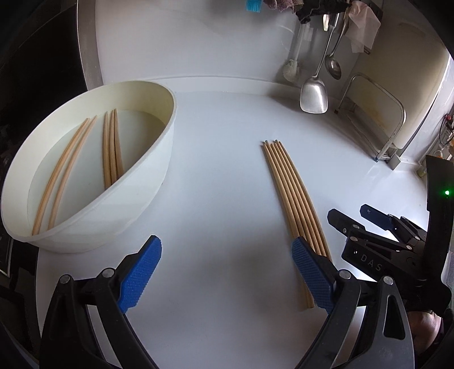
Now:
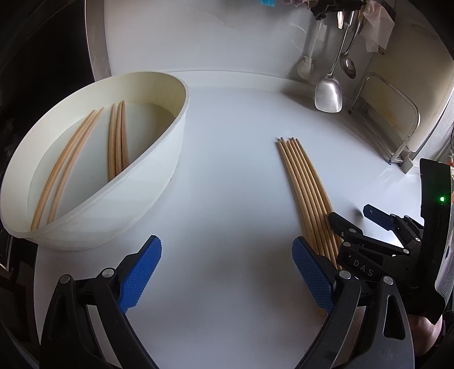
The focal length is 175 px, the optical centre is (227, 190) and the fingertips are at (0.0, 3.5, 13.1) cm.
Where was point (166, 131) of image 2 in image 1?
[156, 141]
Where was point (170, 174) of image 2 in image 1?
[162, 178]
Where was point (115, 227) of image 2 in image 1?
[112, 229]
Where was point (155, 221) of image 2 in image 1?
[151, 223]
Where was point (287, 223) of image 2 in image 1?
[274, 223]
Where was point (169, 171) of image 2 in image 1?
[161, 175]
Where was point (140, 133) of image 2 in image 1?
[132, 140]
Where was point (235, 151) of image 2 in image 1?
[222, 155]
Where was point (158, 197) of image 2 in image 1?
[151, 200]
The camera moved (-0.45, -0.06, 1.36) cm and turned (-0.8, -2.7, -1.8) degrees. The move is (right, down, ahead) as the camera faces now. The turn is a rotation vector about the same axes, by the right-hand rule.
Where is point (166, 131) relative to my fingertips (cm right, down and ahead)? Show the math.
Same point in image 1: (156, 141)
Lens distortion: small
With the camera's turn undone = (156, 141) rotated by (0.8, 2.7, 1.8) degrees = (167, 137)
Shift in y = 137 - 131 = 6 px, too small to triangulate
Estimated depth ≈ 11.6 cm
Right of the camera ≈ -4.4 cm
Down from the camera ≈ -4.2 cm
From the fingertips = (right, down, depth) - fingertips = (-4.4, -4.2, 11.6) - (0.0, 3.5, 13.1) = (-4.4, -7.7, -1.5) cm
Between the fingers? no
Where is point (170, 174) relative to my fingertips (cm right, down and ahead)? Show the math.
Same point in image 1: (162, 178)
Lens distortion: small
With the camera's turn undone = (162, 178) rotated by (0.8, 2.7, 1.8) degrees = (172, 174)
Shift in x = 172 - 170 = 2 px, too small to triangulate
Estimated depth ≈ 16.5 cm
Right of the camera ≈ -5.6 cm
Down from the camera ≈ -1.6 cm
From the fingertips = (right, down, depth) - fingertips = (-5.6, -1.6, 16.5) - (0.0, 3.5, 13.1) = (-5.6, -5.1, 3.4) cm
Between the fingers? no
